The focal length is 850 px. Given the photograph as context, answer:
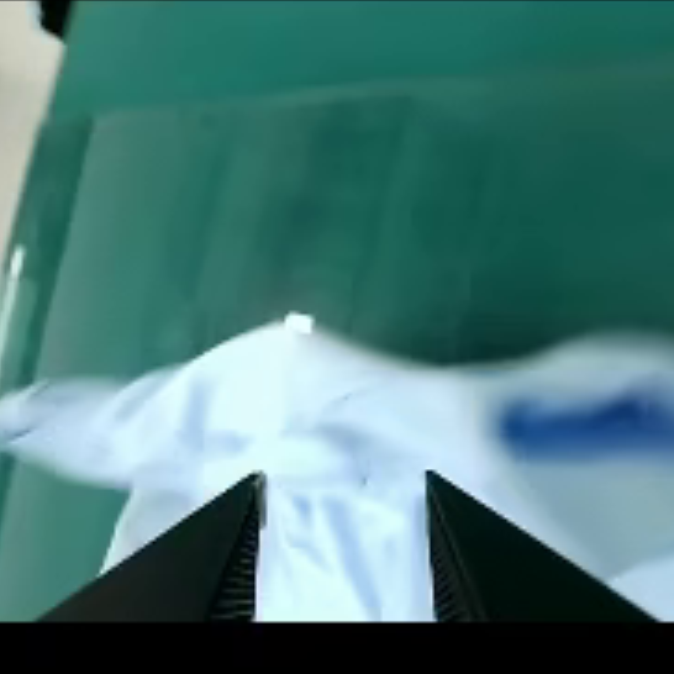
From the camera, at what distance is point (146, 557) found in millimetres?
126

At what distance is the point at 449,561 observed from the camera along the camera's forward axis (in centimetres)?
14.3

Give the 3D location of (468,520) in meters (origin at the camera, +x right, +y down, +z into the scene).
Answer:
(0.022, 0.030, 0.140)

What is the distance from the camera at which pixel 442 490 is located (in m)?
0.157

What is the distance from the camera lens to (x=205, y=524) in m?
0.139

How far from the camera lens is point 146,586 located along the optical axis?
0.380 feet

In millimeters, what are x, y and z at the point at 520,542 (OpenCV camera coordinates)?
(28, 31, 130)

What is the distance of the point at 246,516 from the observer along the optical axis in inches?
5.82

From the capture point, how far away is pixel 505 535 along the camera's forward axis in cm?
13.3

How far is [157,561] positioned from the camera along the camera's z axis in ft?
0.408

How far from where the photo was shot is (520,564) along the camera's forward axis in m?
0.122

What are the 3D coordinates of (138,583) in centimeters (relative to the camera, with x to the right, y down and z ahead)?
(-2.8, 3.4, 11.7)
